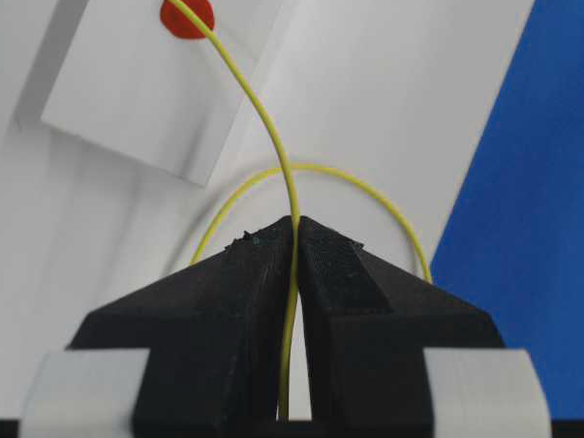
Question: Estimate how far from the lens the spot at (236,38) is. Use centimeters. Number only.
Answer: 19.5

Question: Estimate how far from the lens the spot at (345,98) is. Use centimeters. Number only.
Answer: 22.1

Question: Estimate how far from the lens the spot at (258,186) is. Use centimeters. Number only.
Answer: 21.9

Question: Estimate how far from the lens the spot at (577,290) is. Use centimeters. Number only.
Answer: 25.5

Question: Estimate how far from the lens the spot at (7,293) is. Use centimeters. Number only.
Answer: 20.6

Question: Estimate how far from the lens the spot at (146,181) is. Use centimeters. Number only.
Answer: 21.1

